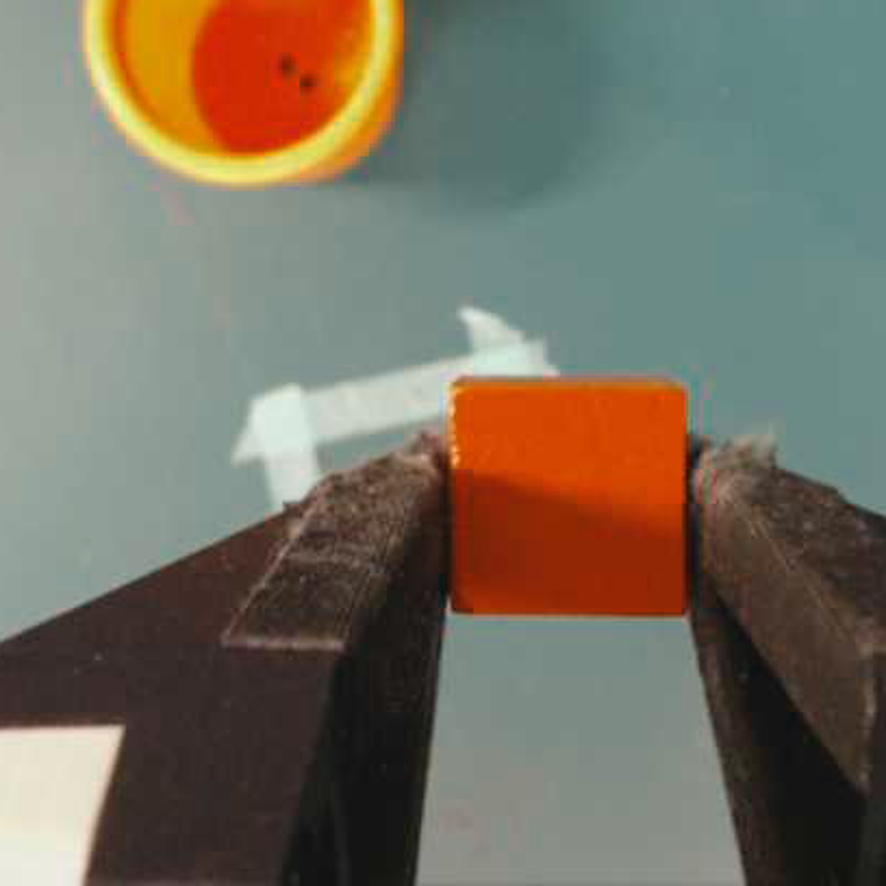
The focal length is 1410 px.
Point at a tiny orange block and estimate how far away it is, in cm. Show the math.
Location: (567, 467)
Opposite edges: (568, 378), (568, 613)
Size in the image = 613 − 378 = 235 px
True size ≈ 2.3 cm
Distance from the camera = focal length × true size / size in the image = 1410 × 2.3 / 235 = 13.8 cm
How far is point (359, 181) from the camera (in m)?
0.276
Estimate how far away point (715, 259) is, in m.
0.275
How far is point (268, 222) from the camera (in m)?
0.278
